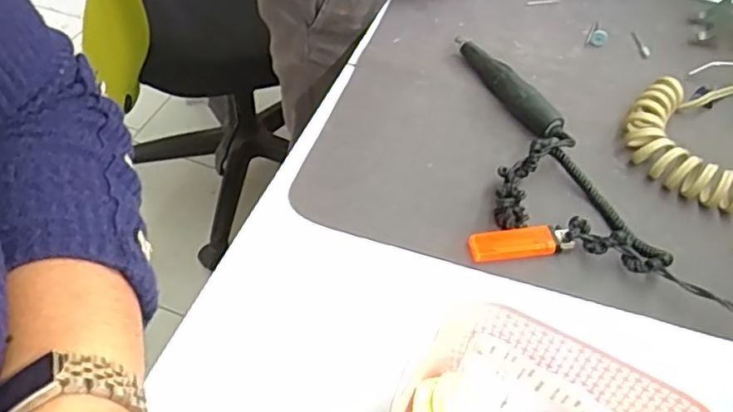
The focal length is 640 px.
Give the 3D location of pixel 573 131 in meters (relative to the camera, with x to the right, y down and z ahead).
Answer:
(0.192, -0.069, 0.595)

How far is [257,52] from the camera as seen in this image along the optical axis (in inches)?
45.91

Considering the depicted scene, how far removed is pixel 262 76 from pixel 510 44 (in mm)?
595

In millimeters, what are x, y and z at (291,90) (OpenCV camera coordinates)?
(-94, -144, 798)

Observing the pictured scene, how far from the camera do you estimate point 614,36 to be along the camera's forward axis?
27.89 inches

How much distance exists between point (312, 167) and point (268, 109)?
3.056 feet

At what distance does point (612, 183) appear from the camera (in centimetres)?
57.6

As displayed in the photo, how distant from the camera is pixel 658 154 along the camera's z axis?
55.5 cm

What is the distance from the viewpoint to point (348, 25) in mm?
714

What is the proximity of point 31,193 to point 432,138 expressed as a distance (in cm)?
39.5

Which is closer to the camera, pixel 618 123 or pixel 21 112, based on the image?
pixel 21 112

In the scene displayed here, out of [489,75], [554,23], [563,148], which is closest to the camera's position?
[563,148]

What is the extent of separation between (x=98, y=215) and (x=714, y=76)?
2.091ft

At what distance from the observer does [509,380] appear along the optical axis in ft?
1.355

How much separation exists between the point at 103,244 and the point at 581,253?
382mm

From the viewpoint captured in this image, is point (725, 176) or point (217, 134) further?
point (217, 134)

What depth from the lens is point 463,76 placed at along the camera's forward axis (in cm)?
64.7

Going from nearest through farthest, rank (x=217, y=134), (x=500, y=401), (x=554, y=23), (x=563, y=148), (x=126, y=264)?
(x=126, y=264)
(x=500, y=401)
(x=563, y=148)
(x=554, y=23)
(x=217, y=134)

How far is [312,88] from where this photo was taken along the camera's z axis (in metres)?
0.768

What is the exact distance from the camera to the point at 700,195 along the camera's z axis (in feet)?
1.767

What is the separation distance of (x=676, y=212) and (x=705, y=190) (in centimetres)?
3.1

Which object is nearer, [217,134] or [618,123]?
[618,123]

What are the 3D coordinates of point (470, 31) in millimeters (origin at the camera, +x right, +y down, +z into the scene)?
(115, -192, 702)
